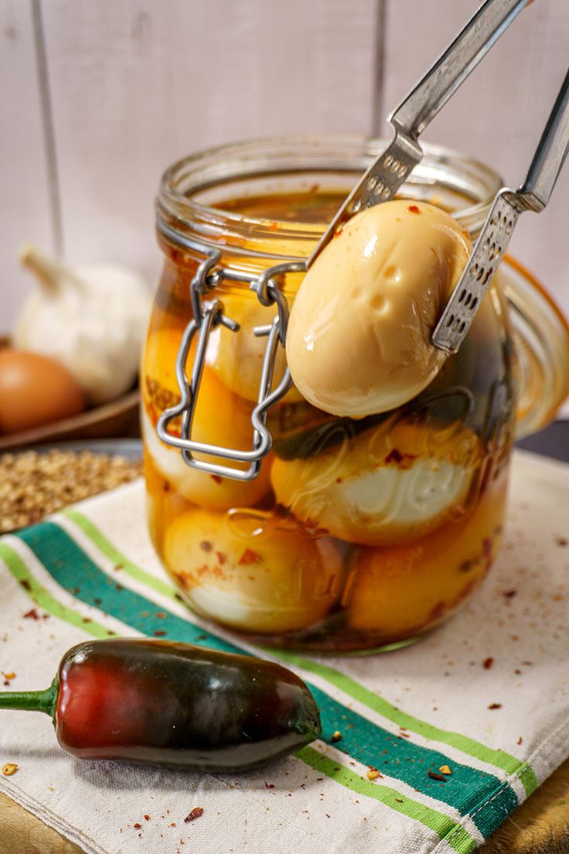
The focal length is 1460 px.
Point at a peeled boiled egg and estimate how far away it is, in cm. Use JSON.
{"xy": [376, 309], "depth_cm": 34.1}
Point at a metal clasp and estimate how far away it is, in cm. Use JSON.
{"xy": [192, 377], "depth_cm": 38.9}
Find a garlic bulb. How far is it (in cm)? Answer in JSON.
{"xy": [85, 322], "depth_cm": 64.1}
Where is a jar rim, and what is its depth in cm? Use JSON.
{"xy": [297, 162], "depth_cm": 45.7}
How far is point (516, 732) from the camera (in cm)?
39.0
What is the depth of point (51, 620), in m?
0.43
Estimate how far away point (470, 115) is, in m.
0.62
